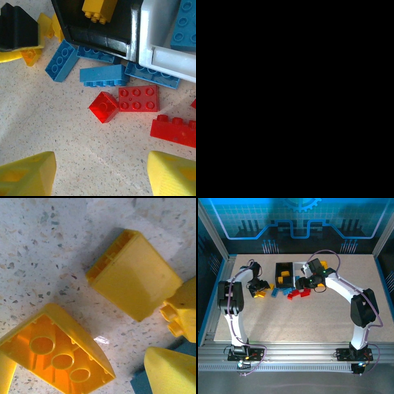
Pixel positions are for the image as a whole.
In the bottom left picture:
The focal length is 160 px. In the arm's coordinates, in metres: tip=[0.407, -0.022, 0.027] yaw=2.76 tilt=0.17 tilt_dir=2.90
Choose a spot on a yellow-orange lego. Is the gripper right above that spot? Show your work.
Yellow-orange lego: at (58, 351)
Where the gripper would land: (80, 354)
Gap right in the image ≈ -0.012 m
Gap up in the image ≈ 0.014 m
Image right, in the arm's axes = (cos(yaw), sin(yaw)) = (cos(2.76), sin(2.76)) = (-0.928, 0.372)
Image up, in the arm's axes = (-sin(yaw), cos(yaw)) = (-0.372, -0.928)
Move = gap right · image right + gap up · image up = -0.012 · (-0.928, 0.372) + 0.014 · (-0.372, -0.928) = (0.006, -0.017) m
Target = tip + move = (0.407, -0.022) + (0.006, -0.017) = (0.413, -0.039) m
Length of the move = √(0.006² + (-0.017)²) = 0.018 m
Lined up (within 0.02 m)? 0.018 < 0.02, so yes
